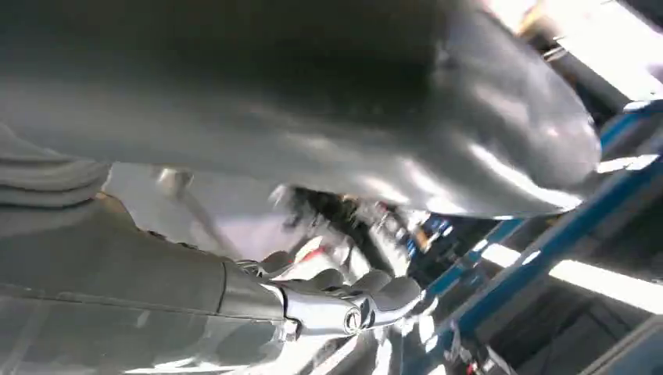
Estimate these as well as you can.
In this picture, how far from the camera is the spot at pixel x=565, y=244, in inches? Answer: around 133.1 in
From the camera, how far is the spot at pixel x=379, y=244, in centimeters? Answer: around 203.9 cm
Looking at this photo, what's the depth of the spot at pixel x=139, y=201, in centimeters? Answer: around 143.4 cm
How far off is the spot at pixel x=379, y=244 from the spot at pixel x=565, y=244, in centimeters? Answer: around 247.7 cm
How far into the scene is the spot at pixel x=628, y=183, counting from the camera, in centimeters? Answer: around 322.5 cm
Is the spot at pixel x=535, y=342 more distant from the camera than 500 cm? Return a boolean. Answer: false
